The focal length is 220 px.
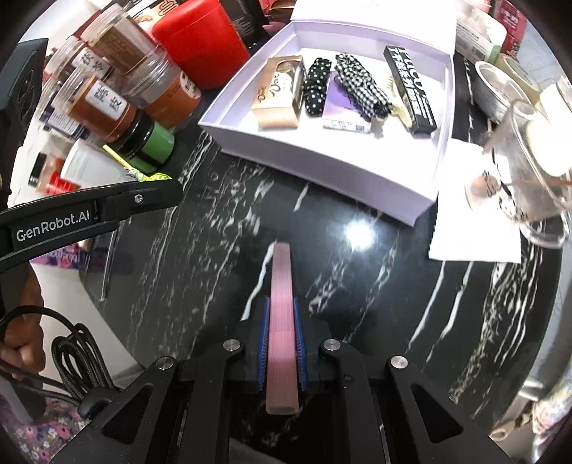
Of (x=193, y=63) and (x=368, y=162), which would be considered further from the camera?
(x=193, y=63)

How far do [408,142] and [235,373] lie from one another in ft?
0.774

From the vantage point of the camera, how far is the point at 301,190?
0.208m

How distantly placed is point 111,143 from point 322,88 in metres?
0.276

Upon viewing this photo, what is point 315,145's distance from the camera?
207 millimetres

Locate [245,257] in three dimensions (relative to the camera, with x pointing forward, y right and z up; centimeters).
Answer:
(21.3, -3.5, -1.4)

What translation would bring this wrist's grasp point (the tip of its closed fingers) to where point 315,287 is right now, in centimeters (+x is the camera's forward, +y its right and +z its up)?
(6.0, 2.9, -0.3)

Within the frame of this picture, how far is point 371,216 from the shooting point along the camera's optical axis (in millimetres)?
185

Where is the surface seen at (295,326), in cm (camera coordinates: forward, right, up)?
(10.0, 0.7, -4.0)

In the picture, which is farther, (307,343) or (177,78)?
(177,78)

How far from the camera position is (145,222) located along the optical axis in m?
0.264

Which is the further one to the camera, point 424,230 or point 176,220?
point 176,220

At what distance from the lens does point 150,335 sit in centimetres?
23.4

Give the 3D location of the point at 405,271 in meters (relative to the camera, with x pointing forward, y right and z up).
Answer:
(0.169, 0.108, -0.025)

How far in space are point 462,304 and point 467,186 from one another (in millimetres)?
112

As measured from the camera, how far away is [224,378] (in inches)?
2.36

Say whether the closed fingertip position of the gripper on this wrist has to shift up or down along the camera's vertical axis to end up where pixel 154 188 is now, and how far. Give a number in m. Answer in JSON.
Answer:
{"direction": "up", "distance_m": 0.069}

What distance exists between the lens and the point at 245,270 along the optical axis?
0.210 metres

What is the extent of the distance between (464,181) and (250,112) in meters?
0.256

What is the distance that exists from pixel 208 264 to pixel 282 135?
0.160 metres

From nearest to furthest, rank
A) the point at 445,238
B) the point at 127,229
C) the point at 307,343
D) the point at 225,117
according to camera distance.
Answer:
1. the point at 307,343
2. the point at 445,238
3. the point at 225,117
4. the point at 127,229

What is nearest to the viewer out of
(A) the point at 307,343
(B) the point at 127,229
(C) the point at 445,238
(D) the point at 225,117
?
(A) the point at 307,343

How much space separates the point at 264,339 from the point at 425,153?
0.714 feet

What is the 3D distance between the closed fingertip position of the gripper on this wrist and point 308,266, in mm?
71

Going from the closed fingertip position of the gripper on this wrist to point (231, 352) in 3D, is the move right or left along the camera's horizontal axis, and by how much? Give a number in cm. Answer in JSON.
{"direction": "left", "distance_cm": 2.0}

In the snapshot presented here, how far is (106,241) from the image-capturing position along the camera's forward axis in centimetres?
28.6

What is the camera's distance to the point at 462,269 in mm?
152
